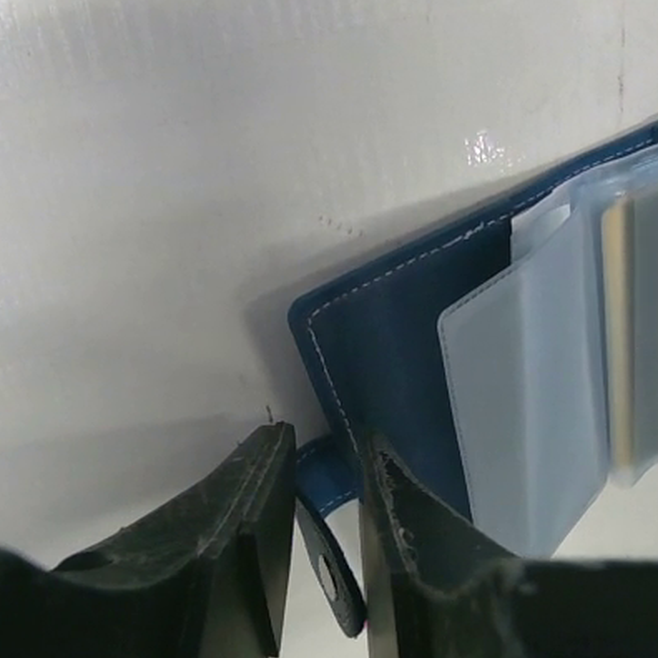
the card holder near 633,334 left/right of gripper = right
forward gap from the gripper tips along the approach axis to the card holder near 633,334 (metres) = 0.04
